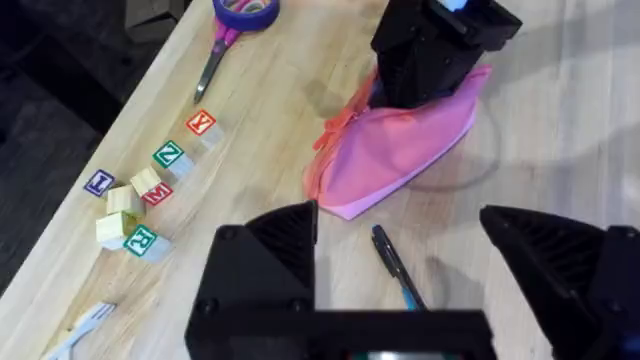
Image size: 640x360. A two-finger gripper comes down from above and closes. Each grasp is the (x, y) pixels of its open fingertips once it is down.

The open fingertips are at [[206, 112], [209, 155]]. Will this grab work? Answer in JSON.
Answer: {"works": true}

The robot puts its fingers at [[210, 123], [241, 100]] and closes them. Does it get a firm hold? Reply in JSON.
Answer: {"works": false, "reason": "finger_hits_object"}

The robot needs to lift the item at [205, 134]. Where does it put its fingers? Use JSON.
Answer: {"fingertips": [[192, 145], [223, 120]]}

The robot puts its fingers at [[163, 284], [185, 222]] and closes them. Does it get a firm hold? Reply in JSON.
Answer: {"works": false, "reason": "slips"}

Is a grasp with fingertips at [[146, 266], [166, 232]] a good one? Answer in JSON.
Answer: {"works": true}

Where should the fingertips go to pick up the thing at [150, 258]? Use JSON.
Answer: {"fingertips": [[139, 278], [166, 217]]}

